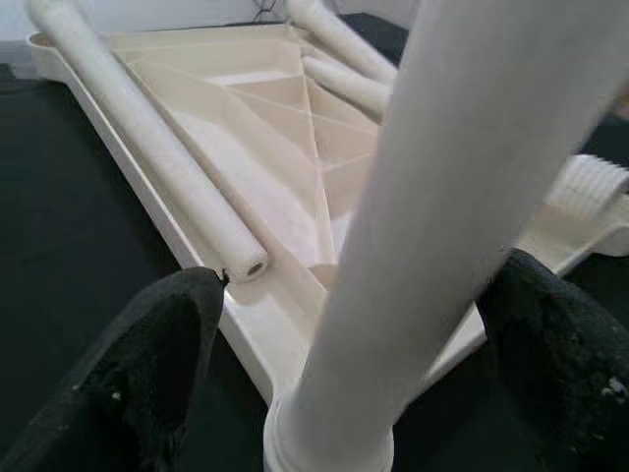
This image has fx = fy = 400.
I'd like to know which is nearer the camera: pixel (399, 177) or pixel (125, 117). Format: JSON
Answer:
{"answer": "pixel (399, 177)"}
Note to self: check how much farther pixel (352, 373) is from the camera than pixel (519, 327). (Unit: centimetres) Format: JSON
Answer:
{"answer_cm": 2.0}
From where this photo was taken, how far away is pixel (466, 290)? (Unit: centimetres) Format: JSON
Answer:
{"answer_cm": 7.9}
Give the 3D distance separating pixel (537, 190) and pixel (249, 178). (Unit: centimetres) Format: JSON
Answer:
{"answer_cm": 24.7}
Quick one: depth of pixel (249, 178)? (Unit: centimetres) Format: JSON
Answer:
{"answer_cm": 30.0}
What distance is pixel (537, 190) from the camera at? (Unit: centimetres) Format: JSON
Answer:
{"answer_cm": 7.0}
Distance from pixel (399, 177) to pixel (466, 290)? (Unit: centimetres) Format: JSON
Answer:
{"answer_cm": 2.6}
